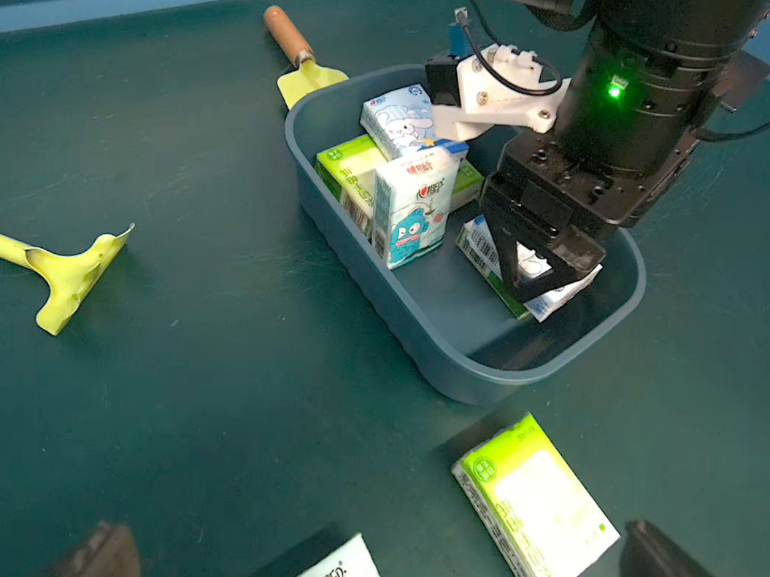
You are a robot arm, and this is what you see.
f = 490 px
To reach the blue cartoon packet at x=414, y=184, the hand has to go right.
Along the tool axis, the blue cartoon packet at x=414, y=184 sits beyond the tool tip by 22.2 centimeters.
